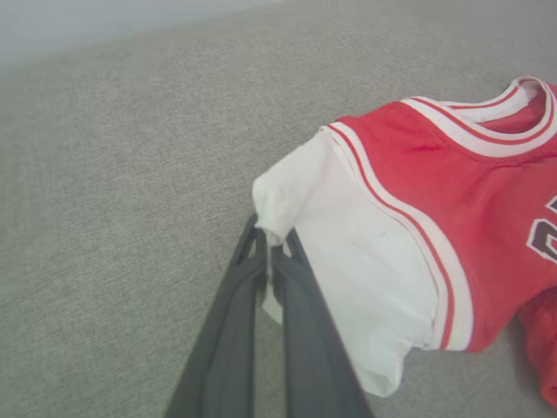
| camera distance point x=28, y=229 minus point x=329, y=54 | -92 mm. |
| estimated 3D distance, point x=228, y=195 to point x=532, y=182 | 206 mm. |
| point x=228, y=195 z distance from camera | 187 mm. |
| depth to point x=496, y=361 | 168 mm. |
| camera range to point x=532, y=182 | 185 mm. |
